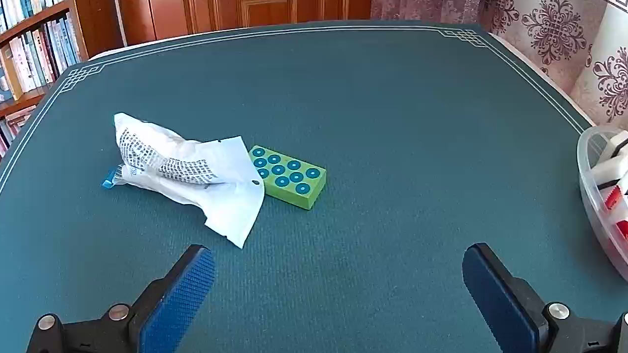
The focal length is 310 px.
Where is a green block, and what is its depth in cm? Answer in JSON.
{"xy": [295, 181], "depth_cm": 20.4}
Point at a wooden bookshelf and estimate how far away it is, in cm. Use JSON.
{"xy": [91, 32], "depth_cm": 59.5}
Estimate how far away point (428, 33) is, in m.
0.454
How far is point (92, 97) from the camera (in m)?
0.298
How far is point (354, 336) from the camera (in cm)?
14.7
